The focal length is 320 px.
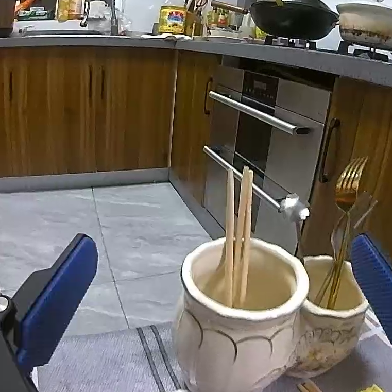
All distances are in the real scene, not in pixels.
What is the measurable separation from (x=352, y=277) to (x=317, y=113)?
520 millimetres

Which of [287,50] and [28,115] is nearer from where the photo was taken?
[287,50]

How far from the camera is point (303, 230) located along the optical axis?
78.6cm

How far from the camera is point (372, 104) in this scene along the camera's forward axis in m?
0.532

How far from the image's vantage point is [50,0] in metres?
1.642

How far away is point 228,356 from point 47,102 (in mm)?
1493

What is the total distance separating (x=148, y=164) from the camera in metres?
1.728

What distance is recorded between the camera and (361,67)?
51.1cm

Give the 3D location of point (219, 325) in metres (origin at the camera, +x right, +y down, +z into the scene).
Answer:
(0.013, 0.080, 0.185)

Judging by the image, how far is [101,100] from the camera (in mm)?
1470

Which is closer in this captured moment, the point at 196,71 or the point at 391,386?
the point at 391,386

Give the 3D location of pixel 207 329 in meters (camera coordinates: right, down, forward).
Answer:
(0.006, 0.085, 0.190)

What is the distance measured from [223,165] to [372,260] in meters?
0.971

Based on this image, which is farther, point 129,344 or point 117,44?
point 117,44

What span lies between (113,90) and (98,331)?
1.108m

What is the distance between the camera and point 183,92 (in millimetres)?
1463

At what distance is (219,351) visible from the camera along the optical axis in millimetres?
188
